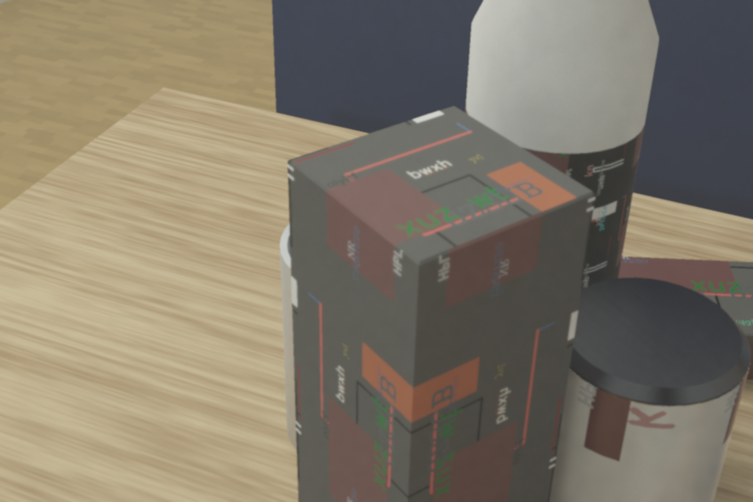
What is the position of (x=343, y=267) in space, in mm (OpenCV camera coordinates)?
(-11, 5, 357)

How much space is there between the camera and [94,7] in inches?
117.77

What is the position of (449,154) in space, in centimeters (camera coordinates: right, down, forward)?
(2.4, -3.2, 36.9)

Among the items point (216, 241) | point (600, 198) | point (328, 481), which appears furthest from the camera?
point (216, 241)

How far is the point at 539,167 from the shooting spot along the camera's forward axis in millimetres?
363

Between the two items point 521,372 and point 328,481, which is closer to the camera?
point 521,372

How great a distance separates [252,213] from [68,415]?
0.19 m

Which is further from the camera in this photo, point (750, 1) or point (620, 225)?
point (750, 1)

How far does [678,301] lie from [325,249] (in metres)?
0.15

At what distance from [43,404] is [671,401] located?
30.4cm

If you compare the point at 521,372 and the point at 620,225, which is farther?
the point at 620,225

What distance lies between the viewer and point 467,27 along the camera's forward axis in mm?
913

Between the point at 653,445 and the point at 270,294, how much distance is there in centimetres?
27.0

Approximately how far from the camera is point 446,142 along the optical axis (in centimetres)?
37.6

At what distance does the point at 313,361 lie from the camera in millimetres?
399

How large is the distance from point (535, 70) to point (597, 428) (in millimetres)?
137

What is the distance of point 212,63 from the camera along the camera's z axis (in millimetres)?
2718

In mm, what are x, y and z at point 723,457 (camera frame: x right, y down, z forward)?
(133, 79, 430)

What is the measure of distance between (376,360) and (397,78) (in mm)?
633

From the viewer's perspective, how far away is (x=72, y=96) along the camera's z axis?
256.5cm

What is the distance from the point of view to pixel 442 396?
0.36 meters

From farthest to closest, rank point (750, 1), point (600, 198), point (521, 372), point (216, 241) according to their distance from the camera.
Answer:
point (750, 1), point (216, 241), point (600, 198), point (521, 372)

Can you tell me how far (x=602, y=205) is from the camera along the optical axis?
467 millimetres
